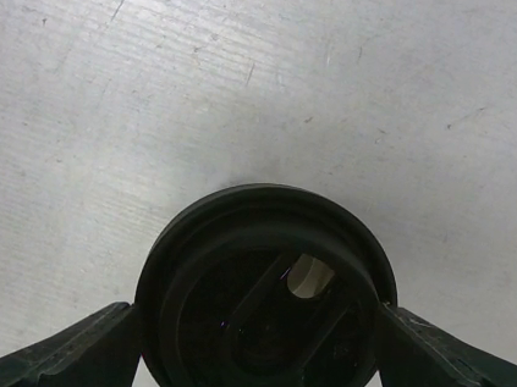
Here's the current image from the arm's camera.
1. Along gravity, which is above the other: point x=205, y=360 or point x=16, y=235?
point x=205, y=360
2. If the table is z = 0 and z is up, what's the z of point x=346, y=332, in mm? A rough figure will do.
99 mm
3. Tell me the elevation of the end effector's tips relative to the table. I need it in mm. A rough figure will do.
104 mm
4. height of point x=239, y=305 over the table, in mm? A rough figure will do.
99 mm
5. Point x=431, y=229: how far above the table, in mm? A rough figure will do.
0 mm
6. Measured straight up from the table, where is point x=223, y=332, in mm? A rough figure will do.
99 mm
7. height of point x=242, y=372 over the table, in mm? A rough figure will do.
100 mm
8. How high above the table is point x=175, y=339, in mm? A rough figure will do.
103 mm
